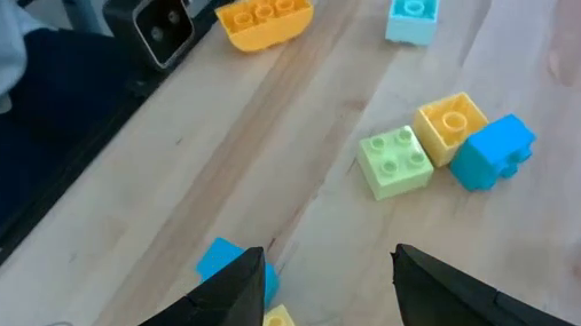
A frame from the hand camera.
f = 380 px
For the green block near (393,161), the stationary target, which direction must the blue block near (495,149) be moved horizontally in the image?
A. left
B. right
A
To widen the gripper's gap from the orange curved block near (261,22), is a move to the left or to the right needed?
A. left
B. right
B
The yellow block near (449,119) to the right of the gripper?
A. Yes
B. No
A
With respect to the picture, does the orange curved block near (261,22) head down or up to reach the green block near (393,161)?
A. down
B. up
A
After the gripper moves 7.5cm in its pointing direction, are the fingertips short of the point level with the blue block near (495,149)?
A. No
B. Yes
B
